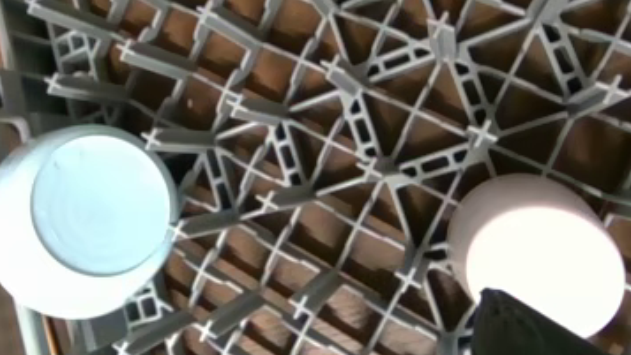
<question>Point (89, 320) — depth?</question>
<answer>36.0 cm</answer>
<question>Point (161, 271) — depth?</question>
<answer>39.8 cm</answer>
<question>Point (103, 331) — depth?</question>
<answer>37.1 cm</answer>
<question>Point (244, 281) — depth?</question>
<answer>38.5 cm</answer>
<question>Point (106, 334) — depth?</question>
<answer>37.4 cm</answer>
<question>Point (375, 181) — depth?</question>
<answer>35.6 cm</answer>
